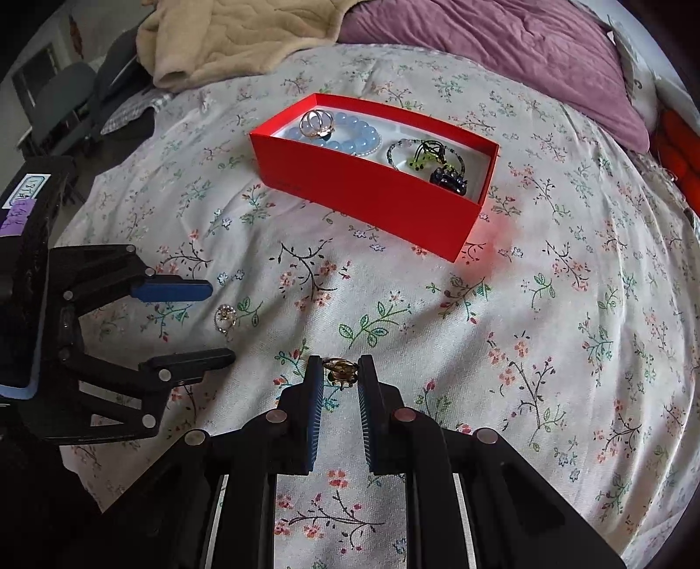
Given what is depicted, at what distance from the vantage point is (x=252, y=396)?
5.55 inches

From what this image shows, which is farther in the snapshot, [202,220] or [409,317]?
[202,220]

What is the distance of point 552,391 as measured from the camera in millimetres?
125

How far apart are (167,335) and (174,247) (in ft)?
0.26

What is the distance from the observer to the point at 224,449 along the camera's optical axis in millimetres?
66

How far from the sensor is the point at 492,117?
25.7cm

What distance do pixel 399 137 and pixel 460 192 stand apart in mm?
90

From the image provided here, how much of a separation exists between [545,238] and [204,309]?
280 millimetres

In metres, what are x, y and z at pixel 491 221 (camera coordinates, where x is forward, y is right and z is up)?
(0.195, 0.126, 0.062)

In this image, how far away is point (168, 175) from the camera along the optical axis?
0.26m

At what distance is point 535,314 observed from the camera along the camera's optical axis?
0.15m

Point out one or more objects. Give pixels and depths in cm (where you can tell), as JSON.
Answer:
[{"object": "purple duvet", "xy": [502, 52]}, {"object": "gold ring", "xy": [316, 124]}, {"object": "beige blanket", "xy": [228, 39]}, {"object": "floral sheet", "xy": [546, 350], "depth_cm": 13.7}, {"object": "red box", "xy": [385, 192], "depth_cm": 16.4}, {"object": "blue bead bracelet", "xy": [354, 131]}]

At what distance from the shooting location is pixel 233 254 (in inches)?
7.50

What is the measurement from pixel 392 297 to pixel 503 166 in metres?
0.20

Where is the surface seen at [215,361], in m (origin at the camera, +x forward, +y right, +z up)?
(0.144, -0.075, -0.039)

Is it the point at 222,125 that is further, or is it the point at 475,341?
the point at 222,125

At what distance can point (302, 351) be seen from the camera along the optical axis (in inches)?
6.04

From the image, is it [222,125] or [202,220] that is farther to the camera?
[222,125]
